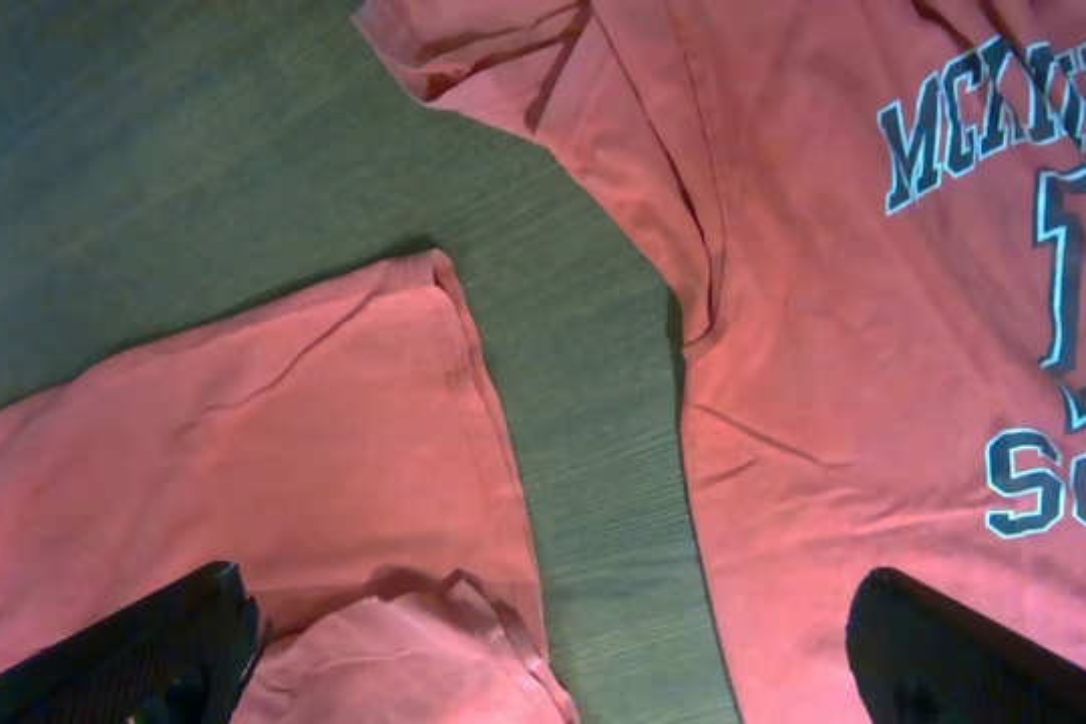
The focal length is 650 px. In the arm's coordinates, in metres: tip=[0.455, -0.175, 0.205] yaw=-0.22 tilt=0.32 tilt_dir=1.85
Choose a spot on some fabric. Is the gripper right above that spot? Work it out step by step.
Fabric: pixel (887, 171)
Spot straight below the gripper: (624, 369)
Gap right in the picture ≈ 0.107 m
Gap up in the picture ≈ 0.086 m
Picture right, in the arm's axes = (cos(yaw), sin(yaw)) = (cos(-0.22), sin(-0.22)) = (0.976, -0.218)
Picture up, in the arm's axes = (-sin(yaw), cos(yaw)) = (0.218, 0.976)
Move = gap right × picture right + gap up × picture up = 0.107 × (0.976, -0.218) + 0.086 × (0.218, 0.976) = (0.123, 0.061) m
Goal = tip + move = (0.455, -0.175) + (0.123, 0.061) = (0.578, -0.114) m
Length of the move = √(0.123² + 0.061²) = 0.137 m
Lined up (within 0.02 m)? 0.137 ≥ 0.02, so no
